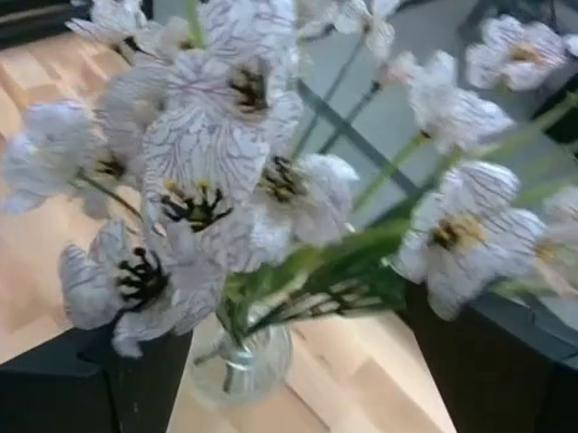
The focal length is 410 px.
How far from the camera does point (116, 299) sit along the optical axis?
0.241 ft

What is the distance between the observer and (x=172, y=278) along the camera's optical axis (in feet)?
0.25

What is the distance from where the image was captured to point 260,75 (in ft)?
0.27

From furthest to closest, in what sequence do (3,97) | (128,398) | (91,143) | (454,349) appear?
(3,97), (91,143), (454,349), (128,398)

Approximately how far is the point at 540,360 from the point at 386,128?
2061 millimetres

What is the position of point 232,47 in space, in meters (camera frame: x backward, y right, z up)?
(-0.084, -0.012, 0.035)

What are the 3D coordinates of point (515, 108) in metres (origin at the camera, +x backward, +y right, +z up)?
(-2.357, 1.296, 0.619)

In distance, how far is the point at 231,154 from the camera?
0.08 meters

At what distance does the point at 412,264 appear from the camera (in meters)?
0.09

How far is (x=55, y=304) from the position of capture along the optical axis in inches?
12.54

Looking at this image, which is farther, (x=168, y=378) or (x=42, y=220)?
(x=42, y=220)

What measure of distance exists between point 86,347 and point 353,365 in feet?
1.11

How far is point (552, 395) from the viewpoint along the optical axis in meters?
0.06

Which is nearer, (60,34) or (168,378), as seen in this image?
(168,378)

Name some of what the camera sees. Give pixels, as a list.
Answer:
- clear glass vase (239,360)

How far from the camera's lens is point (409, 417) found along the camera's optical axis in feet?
1.17

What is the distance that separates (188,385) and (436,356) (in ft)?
0.89

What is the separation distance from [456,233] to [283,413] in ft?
0.95
